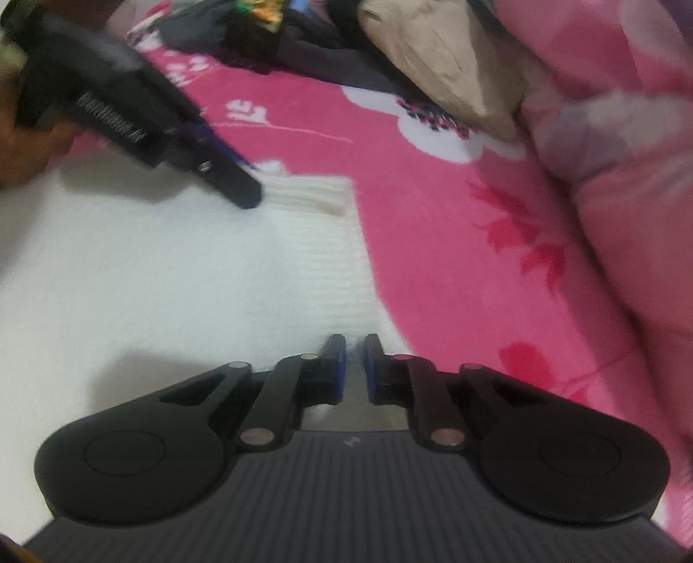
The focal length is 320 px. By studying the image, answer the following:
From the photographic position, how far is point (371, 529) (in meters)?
0.037

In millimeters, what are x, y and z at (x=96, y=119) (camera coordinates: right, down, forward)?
(-105, -63, 89)

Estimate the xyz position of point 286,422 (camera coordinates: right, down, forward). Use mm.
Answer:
(-14, 32, 63)

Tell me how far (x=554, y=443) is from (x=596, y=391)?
204 mm

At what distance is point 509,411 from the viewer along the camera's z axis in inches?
2.50

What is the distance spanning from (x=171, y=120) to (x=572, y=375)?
288 mm

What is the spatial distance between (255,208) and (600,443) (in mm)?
189

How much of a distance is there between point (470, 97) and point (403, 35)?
10.9 centimetres

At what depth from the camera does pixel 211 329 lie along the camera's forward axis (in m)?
0.130

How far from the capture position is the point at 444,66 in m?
0.291

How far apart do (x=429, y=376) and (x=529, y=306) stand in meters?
0.170

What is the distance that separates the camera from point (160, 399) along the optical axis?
65 mm

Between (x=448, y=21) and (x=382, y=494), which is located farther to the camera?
(x=448, y=21)

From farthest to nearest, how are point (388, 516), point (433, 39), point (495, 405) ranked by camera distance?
point (433, 39), point (495, 405), point (388, 516)

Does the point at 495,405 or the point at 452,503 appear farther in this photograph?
the point at 495,405

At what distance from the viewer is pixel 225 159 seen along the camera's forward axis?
150 millimetres

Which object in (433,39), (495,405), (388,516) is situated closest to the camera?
(388,516)

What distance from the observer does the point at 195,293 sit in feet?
0.449

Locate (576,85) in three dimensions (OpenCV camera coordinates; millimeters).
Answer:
(241, -203, 241)

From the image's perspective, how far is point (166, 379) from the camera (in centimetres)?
11.3

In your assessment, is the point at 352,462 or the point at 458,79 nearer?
the point at 352,462

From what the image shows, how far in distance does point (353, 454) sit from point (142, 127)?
5.67 inches

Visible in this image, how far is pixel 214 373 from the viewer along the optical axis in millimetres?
81
